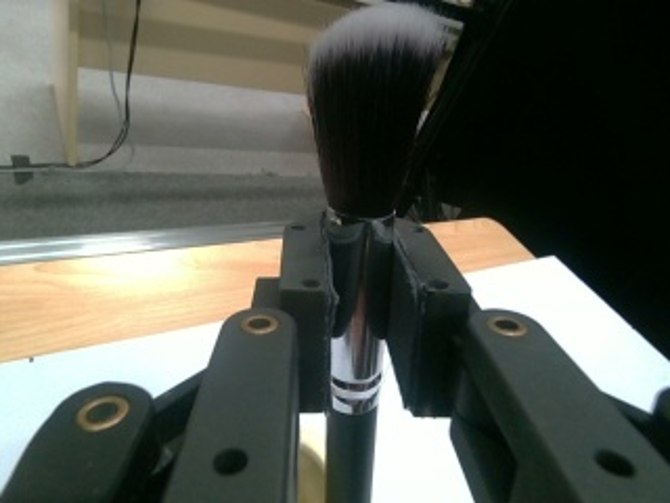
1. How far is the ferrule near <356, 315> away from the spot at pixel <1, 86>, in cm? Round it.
Around 212cm.
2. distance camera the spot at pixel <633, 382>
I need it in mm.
Looks like 475mm.
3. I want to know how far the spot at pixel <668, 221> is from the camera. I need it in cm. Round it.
It's roughly 100cm from the lens.
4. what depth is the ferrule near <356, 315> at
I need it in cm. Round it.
I'd estimate 10cm.
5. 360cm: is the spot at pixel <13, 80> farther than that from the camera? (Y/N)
N
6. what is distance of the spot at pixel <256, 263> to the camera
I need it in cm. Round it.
The camera is 44cm from the spot at pixel <256, 263>.
